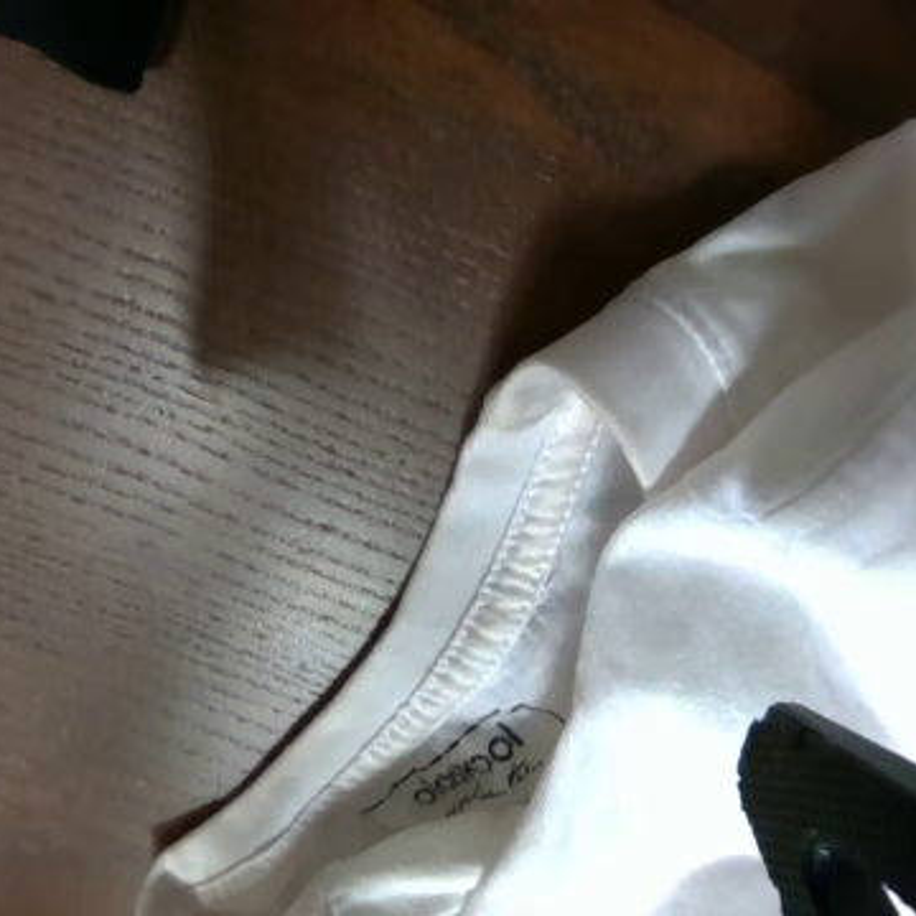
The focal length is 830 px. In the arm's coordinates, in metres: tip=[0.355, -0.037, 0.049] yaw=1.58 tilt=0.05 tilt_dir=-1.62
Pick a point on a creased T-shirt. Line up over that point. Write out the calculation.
Creased T-shirt: pixel (805, 497)
Spot straight below the gripper: (368, 501)
Error right in the image ≈ 0.059 m
Error up in the image ≈ 0.020 m
Image right, in the arm's axes = (cos(yaw), sin(yaw)) = (cos(1.58), sin(1.58)) = (-0.009, 1.000)
Image up, in the arm's axes = (-sin(yaw), cos(yaw)) = (-1.000, -0.009)
Move = error right × image right + error up × image up = 0.059 × (-0.009, 1.000) + 0.020 × (-1.000, -0.009) = (-0.021, 0.059) m
Target = tip + move = (0.355, -0.037) + (-0.021, 0.059) = (0.334, 0.022) m
Length of the move = √((-0.021)² + 0.059²) = 0.063 m
Already lined up (within 0.02 m)? 0.063 ≥ 0.02, so no
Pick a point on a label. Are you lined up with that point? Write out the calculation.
Label: pixel (479, 774)
Spot straight below the gripper: (368, 501)
Error right in the image ≈ 0.024 m
Error up in the image ≈ -0.062 m
Image right, in the arm's axes = (cos(yaw), sin(yaw)) = (cos(1.58), sin(1.58)) = (-0.009, 1.000)
Image up, in the arm's axes = (-sin(yaw), cos(yaw)) = (-1.000, -0.009)
Move = error right × image right + error up × image up = 0.024 × (-0.009, 1.000) + (-0.062) × (-1.000, -0.009) = (0.062, 0.025) m
Target = tip + move = (0.355, -0.037) + (0.062, 0.025) = (0.417, -0.012) m
Length of the move = √(0.062² + 0.025²) = 0.067 m
Lined up (within 0.02 m)? 0.067 ≥ 0.02, so no
